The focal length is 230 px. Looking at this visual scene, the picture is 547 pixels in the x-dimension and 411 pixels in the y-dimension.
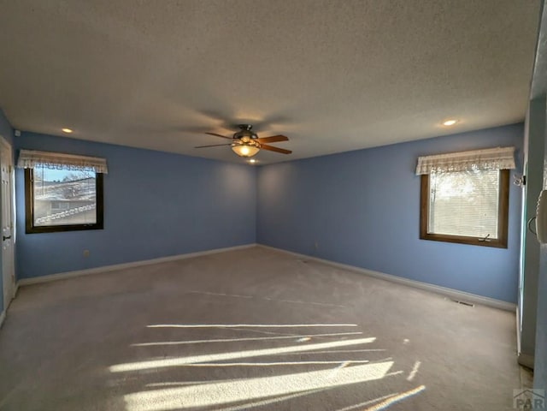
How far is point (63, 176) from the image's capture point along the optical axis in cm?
388

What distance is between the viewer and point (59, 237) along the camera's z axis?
384cm

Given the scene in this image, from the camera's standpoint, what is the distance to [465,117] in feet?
8.93

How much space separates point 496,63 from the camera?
1.66 meters

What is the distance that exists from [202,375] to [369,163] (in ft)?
12.9

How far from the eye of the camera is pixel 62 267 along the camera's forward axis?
386 centimetres

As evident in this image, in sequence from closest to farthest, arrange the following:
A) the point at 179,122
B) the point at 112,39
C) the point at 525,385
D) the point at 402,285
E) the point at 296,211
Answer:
the point at 112,39, the point at 525,385, the point at 179,122, the point at 402,285, the point at 296,211

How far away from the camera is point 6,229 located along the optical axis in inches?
110

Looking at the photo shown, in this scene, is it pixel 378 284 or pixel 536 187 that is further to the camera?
pixel 378 284

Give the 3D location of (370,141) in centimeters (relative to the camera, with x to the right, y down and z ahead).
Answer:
(160, -105, 385)

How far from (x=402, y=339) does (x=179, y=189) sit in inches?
186

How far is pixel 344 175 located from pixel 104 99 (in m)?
3.87

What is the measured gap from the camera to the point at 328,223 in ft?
16.1

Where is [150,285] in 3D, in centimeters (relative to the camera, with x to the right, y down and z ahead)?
(-190, 124, 362)

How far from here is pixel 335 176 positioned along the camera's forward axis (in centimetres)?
478

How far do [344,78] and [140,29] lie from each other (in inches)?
57.2

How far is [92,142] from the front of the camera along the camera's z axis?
13.4 feet

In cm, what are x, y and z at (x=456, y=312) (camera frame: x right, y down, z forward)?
(222, 130, 284)

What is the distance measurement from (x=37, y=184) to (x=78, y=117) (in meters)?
1.69

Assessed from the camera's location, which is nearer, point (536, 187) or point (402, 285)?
point (536, 187)

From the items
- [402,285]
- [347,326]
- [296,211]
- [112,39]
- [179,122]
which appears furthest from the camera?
[296,211]

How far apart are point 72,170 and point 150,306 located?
2780 millimetres

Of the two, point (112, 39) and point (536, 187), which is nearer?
point (112, 39)
